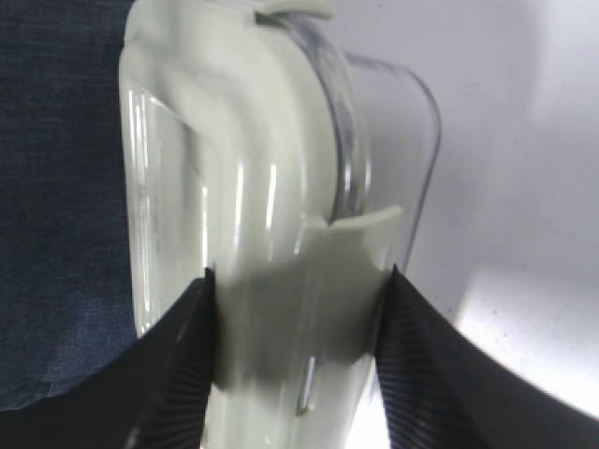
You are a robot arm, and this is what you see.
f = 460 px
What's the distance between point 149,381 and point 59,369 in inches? 6.6
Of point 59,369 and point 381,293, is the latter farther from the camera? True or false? False
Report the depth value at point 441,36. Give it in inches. 5.3
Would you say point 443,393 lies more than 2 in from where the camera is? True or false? True
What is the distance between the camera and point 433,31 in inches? 5.3
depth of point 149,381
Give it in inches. 2.8
